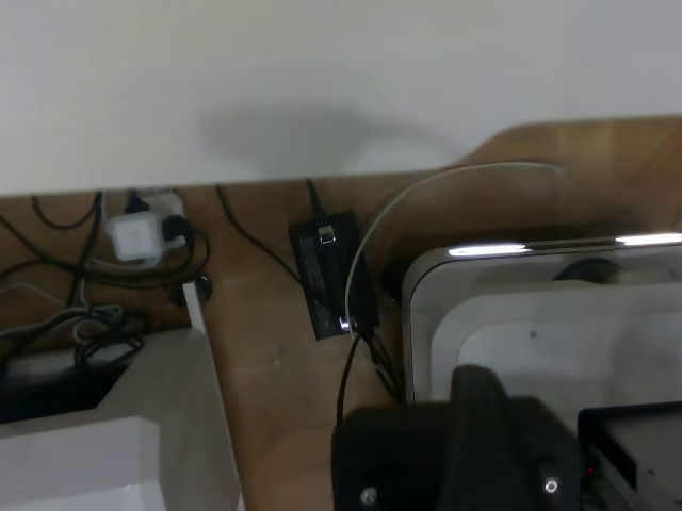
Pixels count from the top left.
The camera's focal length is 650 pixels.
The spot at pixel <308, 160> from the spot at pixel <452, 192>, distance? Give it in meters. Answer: roughly 0.265 m
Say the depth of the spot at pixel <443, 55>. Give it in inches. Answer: roughly 15.8 in
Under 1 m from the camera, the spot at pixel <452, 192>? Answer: yes
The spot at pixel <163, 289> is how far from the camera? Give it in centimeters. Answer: roughly 66.4 cm
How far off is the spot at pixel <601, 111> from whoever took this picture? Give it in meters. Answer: roughly 0.413 m
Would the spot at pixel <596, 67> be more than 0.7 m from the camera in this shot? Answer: no
